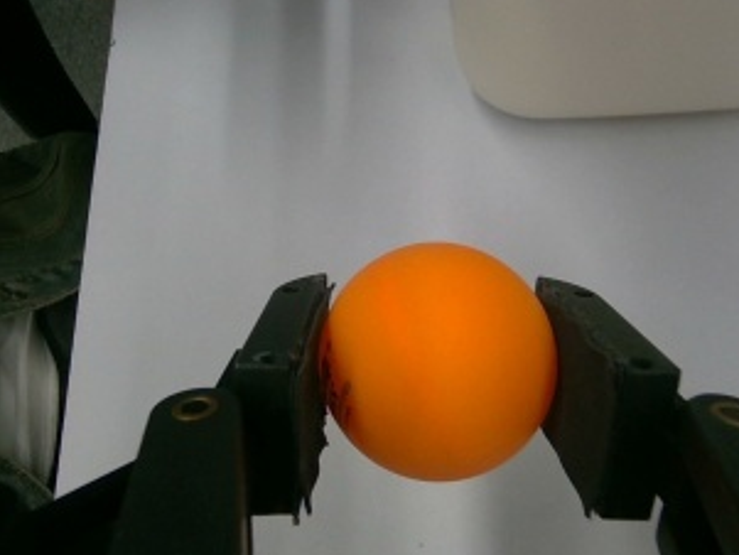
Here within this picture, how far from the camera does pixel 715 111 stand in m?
0.202

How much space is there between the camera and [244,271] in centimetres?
20.8

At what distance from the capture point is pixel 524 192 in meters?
0.203

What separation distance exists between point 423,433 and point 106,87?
0.235 m

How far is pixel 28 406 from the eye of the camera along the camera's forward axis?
0.308m

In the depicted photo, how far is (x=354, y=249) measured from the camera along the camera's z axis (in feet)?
0.673

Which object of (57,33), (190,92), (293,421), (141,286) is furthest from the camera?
(57,33)

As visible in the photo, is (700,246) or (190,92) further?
(190,92)

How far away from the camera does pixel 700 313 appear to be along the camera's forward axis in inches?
7.24

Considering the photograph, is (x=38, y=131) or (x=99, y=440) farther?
(x=38, y=131)

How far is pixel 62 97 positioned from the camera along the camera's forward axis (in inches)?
16.61

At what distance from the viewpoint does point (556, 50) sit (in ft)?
0.530

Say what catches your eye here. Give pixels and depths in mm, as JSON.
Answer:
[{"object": "orange ball", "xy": [435, 357], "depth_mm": 66}]

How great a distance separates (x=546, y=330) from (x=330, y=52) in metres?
0.191

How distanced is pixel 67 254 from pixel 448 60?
276 mm

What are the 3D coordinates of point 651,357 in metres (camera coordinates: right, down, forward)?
(0.033, 0.009, 0.062)

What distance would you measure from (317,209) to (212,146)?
55 mm

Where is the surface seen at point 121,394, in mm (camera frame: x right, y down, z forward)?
(-93, 44, 201)
